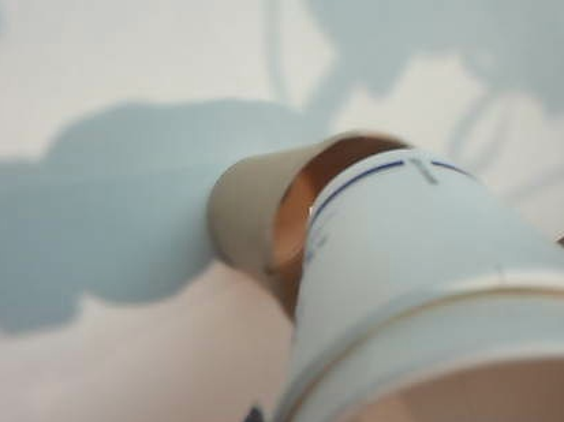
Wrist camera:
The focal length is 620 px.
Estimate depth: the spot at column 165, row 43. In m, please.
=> About 0.267 meters.
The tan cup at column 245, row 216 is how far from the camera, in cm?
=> About 21.7 centimeters.
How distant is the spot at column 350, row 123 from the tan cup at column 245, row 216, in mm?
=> About 114 millimeters.
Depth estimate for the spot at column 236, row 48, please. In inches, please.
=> About 11.0 inches.
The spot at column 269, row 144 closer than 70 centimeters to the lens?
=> Yes.
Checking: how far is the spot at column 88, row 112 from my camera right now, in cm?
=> About 25.8 centimeters.
